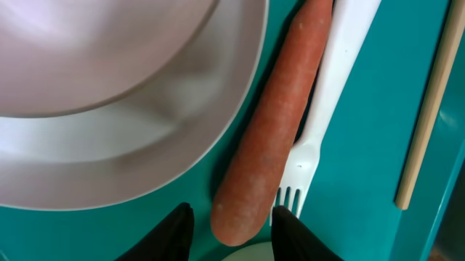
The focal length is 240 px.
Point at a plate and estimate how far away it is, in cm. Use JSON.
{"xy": [86, 159], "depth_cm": 12.4}
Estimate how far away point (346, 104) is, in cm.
12.7
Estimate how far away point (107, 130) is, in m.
0.119
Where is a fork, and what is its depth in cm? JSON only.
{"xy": [354, 11], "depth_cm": 9.7}
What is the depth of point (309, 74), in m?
0.101
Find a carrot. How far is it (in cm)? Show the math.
Location: (244, 196)
Opposite edges: (254, 112), (297, 130)
Size in the image = sqrt((297 - 254)^2 + (130 - 112)^2) = 47 px
Physical size: about 2.1 cm
Distance = focal length * physical size / size in the image = 240 * 2.1 / 47 = 10.7 cm
